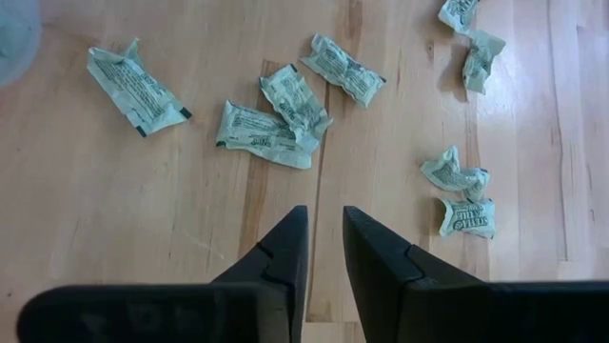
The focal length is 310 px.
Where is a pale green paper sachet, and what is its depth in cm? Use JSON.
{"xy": [147, 103], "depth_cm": 16.0}
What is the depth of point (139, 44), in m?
0.17
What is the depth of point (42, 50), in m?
0.15
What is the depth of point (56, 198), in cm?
14.8
